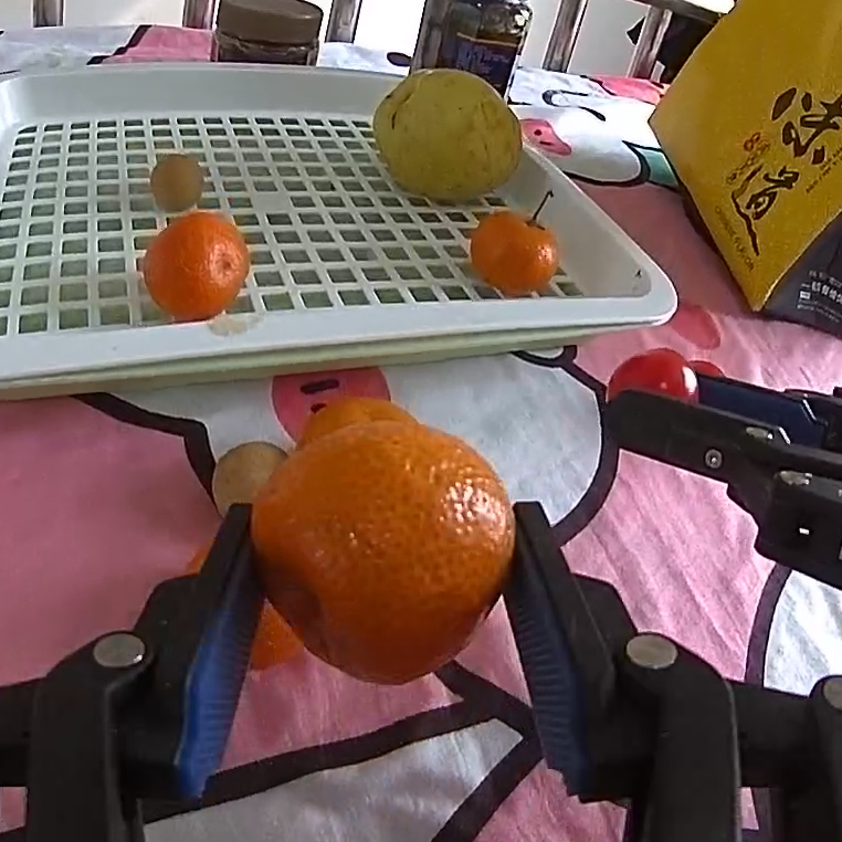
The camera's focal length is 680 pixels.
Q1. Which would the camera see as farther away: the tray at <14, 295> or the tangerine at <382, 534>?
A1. The tray, it's more distant.

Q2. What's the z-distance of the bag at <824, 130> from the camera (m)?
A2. About 0.321 meters.

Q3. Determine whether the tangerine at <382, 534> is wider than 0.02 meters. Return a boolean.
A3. true

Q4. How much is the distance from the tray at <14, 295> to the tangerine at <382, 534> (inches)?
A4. My estimate is 7.9 inches.

